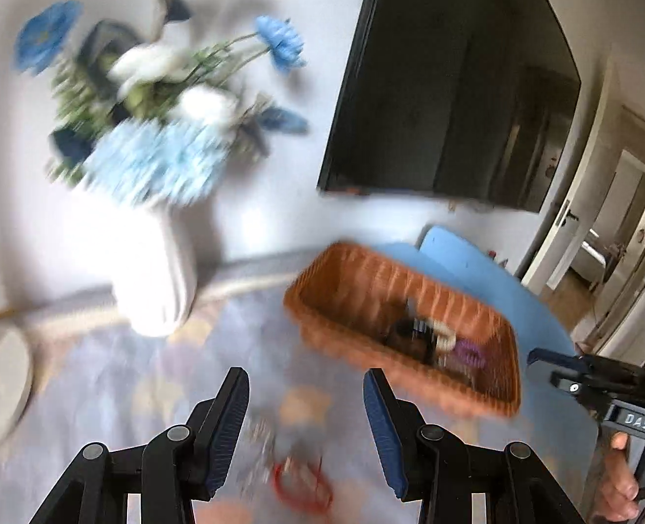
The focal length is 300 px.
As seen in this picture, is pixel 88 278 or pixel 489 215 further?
pixel 489 215

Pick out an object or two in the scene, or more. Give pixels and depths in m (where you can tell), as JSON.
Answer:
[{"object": "wicker basket", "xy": [413, 377], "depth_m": 0.266}, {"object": "blurred red cord", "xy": [303, 487]}, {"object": "white vase", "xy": [153, 274], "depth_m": 0.247}]

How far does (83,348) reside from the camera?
0.241 metres

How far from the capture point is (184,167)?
19.6cm

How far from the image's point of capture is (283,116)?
32.3cm

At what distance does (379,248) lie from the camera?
1.972 feet

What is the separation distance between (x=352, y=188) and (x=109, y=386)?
33.6 centimetres

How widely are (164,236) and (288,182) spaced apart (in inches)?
8.31

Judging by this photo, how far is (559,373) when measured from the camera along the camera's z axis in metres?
0.151

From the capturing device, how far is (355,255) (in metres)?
0.438

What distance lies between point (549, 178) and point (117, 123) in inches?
42.08

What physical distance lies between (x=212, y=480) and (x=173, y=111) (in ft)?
0.756

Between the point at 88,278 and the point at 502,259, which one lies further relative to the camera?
the point at 502,259

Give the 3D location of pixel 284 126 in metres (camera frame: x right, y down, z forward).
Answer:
(-0.044, -0.162, 0.333)

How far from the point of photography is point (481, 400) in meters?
0.248

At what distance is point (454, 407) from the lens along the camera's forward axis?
28.6 cm

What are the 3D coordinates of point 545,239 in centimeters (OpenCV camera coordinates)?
(125.3, -16.4, 136.6)
